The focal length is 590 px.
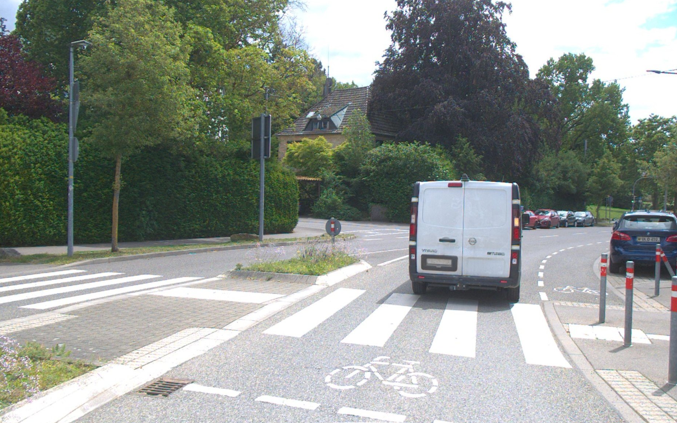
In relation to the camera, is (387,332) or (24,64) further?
(24,64)

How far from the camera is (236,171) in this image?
25589mm

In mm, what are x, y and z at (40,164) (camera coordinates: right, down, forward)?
(-9253, -1384, 18370)

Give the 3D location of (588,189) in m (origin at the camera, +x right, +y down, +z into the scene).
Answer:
(26.37, -2.23, 62.12)

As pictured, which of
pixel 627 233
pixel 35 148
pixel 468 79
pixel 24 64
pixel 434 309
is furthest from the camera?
pixel 468 79

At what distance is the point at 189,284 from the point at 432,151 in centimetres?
3394

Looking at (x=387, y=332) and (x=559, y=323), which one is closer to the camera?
(x=387, y=332)

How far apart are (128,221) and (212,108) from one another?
5505 mm

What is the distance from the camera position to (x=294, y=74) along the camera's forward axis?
976 inches

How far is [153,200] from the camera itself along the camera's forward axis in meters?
21.6

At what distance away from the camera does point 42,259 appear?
15852mm

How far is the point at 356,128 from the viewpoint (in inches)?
1832

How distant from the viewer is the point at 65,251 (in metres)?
18.0

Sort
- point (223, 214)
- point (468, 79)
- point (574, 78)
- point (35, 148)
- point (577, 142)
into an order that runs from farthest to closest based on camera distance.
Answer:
point (577, 142)
point (574, 78)
point (468, 79)
point (223, 214)
point (35, 148)

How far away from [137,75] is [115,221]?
3.98m

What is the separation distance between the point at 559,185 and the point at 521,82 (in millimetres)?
15701

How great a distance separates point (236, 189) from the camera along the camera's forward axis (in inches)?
1002

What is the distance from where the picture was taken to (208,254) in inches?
695

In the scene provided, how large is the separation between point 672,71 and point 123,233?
27.7 metres

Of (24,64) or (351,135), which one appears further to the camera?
(351,135)

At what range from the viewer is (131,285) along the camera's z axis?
10.7m

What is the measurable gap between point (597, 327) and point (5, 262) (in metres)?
13.3

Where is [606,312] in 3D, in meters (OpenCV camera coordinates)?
(4.06, 1.47, 8.93)
